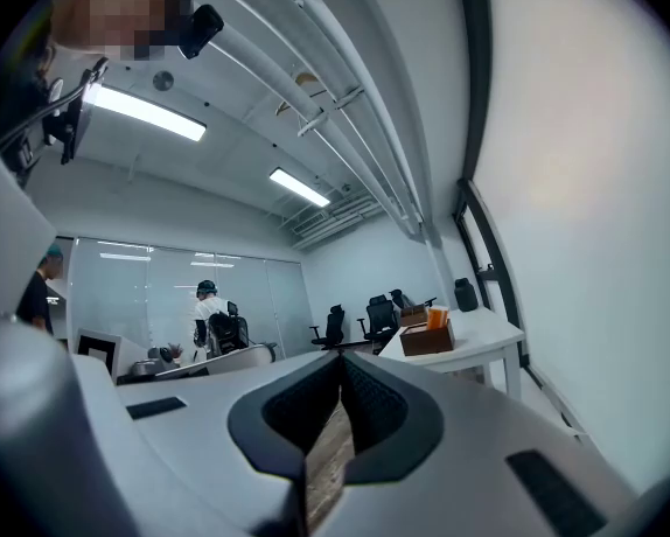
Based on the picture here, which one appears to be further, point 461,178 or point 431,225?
point 431,225

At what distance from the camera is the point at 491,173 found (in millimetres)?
818

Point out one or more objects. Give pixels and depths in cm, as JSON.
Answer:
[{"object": "holder", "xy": [426, 340], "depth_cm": 61.0}]

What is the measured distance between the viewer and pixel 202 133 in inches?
50.13

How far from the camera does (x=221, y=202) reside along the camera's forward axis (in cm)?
309.6

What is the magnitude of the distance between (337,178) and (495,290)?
298.2 cm

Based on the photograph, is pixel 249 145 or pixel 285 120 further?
pixel 249 145

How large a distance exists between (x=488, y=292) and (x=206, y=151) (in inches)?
167.71

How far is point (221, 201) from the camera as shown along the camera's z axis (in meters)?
3.104

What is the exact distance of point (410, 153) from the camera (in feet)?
3.944

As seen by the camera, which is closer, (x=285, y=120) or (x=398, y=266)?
(x=285, y=120)

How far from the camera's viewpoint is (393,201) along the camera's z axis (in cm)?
315.7

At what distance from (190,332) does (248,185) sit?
2.617 metres

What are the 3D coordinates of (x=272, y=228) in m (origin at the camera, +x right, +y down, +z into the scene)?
(-1.515, -0.970, 4.108)

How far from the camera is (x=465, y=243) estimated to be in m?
1.972

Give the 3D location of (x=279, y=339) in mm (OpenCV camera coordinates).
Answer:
(-1114, 1408, 3330)

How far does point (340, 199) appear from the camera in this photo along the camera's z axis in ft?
12.287

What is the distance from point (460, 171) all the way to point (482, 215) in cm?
41.3
